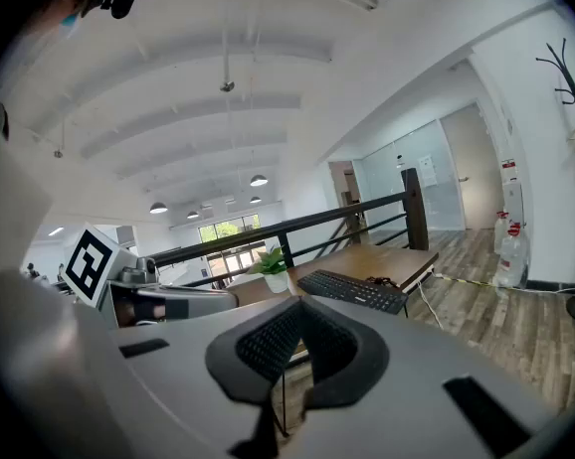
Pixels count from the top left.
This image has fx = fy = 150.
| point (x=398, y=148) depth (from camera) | 280 centimeters. |
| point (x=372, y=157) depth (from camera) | 364 centimeters. |
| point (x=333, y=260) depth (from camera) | 87 centimeters. |
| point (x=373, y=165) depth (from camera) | 371 centimeters. |
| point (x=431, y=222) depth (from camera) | 253 centimeters. |
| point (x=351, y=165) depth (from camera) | 415 centimeters. |
